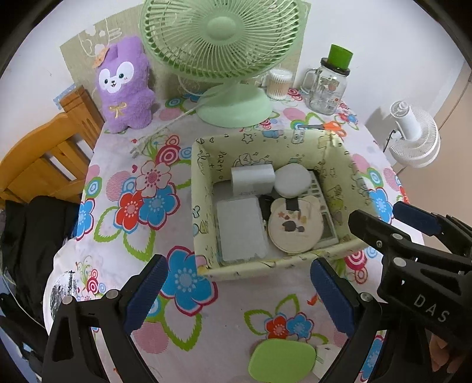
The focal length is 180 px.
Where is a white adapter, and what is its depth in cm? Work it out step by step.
Position in the image: (252, 178)
Opposite edges: (231, 182), (275, 178)
Apparent size = sqrt((275 - 231)**2 + (182 - 178)**2) = 44 px
Physical size ~ 5.6 cm
Depth = focal length * physical size / apparent size = 180 * 5.6 / 44 = 22.9 cm
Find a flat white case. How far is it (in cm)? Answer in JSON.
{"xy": [240, 228], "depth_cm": 21.4}
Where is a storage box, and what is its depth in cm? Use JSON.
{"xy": [203, 183], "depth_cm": 18.6}
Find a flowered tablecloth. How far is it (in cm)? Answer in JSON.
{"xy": [242, 298], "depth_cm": 21.4}
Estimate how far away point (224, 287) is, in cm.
21.8
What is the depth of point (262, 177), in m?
0.228
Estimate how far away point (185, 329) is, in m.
0.192
